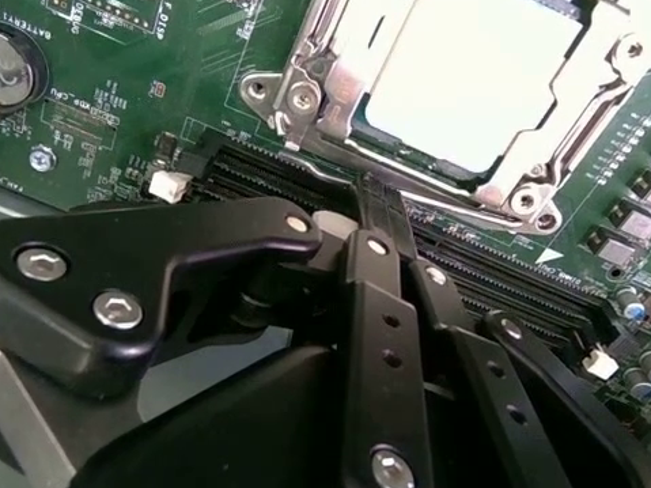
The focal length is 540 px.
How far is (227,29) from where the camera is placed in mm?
140

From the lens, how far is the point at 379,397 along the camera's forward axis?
0.075 m

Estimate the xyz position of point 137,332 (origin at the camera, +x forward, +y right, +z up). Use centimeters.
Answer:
(7.2, -2.5, -1.2)

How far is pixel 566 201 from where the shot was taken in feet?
0.524

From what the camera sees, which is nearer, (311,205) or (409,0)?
(409,0)

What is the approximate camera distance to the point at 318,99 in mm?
142

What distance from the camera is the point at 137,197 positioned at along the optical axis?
0.167 m

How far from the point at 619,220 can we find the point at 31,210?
17.9 cm

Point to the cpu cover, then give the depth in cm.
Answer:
(345, 80), 13.8 cm

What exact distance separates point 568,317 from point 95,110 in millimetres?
162

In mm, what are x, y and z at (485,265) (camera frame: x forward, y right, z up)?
(170, 51, -7)

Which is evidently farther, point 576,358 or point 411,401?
point 576,358

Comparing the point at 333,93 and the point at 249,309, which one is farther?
the point at 333,93

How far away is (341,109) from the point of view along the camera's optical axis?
0.142 m

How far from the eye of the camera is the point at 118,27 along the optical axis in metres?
0.141

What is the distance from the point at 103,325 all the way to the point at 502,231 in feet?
0.420

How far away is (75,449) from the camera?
6.5cm
